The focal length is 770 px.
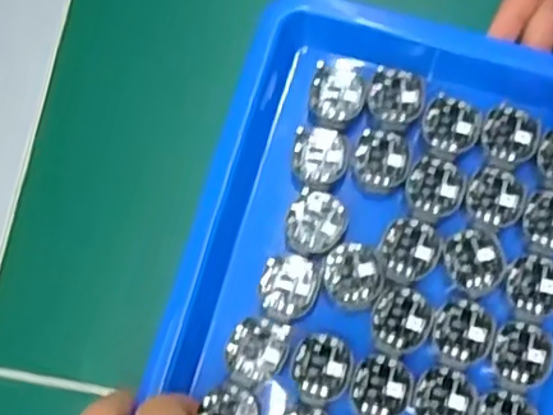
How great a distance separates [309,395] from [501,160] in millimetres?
131

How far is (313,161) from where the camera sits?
33.9 cm

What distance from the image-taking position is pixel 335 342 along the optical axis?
1.051 ft

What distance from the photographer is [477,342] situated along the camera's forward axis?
31.8 cm

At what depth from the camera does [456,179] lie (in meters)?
0.33

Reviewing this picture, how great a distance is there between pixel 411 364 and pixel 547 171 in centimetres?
10.3

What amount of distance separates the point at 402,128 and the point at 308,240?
0.215ft

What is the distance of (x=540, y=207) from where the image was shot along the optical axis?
1.081ft

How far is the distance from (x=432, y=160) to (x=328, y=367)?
0.10 m

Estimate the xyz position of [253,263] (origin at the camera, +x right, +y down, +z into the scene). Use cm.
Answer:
(-1.0, 2.4, 33.2)

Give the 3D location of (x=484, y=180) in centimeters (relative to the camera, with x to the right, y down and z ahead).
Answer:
(9.1, -1.2, 33.4)

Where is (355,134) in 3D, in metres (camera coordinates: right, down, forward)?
(0.035, -0.032, 0.340)

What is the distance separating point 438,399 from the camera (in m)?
0.31

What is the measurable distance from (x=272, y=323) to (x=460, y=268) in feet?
0.27

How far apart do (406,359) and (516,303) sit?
5.3 centimetres

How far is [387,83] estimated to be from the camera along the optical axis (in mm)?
345

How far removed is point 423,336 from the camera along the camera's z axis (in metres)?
0.32

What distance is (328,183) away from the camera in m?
0.34
